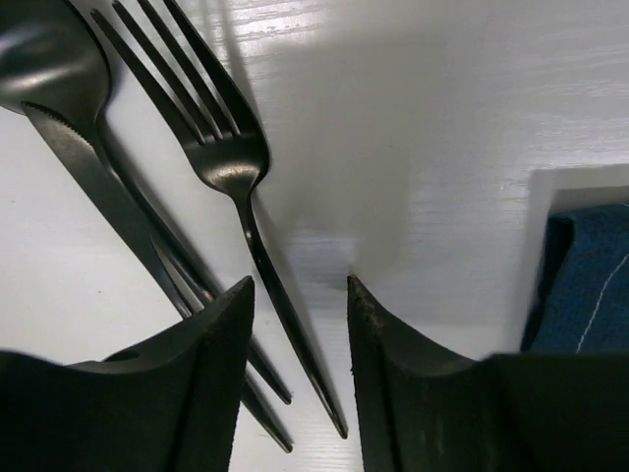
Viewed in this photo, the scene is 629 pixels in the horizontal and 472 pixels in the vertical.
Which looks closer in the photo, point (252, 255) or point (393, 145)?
point (393, 145)

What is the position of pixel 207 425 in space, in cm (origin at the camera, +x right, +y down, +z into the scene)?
(-2.3, 4.0, 8.2)

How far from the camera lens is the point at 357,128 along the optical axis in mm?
116

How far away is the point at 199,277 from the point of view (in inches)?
6.08

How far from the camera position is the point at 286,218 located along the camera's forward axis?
0.451 feet

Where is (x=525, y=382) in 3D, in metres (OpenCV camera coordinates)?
(0.018, 0.012, 0.033)

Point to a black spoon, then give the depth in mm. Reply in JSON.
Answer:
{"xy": [44, 54], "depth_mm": 108}

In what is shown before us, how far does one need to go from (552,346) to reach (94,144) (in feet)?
0.592

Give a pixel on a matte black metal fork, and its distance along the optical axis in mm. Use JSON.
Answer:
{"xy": [231, 167], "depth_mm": 126}

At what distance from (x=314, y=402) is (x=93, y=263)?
4.97 inches

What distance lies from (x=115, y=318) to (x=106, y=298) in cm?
1.3

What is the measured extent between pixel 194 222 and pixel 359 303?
2.73 inches

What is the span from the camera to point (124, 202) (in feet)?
0.443

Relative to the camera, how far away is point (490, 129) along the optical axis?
111mm

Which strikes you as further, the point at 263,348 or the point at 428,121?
the point at 263,348

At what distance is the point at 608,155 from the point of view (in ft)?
0.364

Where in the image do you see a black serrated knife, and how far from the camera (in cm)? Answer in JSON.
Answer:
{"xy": [99, 188], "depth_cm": 13.3}

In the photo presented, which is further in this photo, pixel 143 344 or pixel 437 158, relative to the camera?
pixel 437 158

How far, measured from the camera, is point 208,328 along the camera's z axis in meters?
0.094

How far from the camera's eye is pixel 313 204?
0.435 feet
